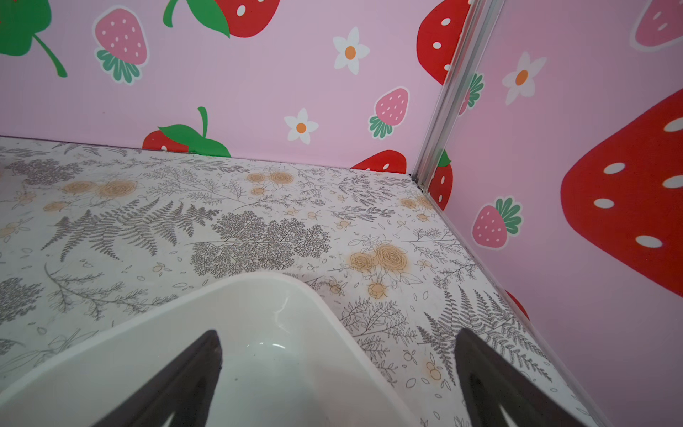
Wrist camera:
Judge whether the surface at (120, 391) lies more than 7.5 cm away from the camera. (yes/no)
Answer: yes
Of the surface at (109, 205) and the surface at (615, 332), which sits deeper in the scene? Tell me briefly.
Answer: The surface at (109, 205) is the farther one.
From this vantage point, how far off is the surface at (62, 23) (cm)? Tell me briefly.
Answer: The depth is 33.6 cm.
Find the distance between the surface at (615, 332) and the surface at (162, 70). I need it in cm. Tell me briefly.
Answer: Around 64.5 cm.
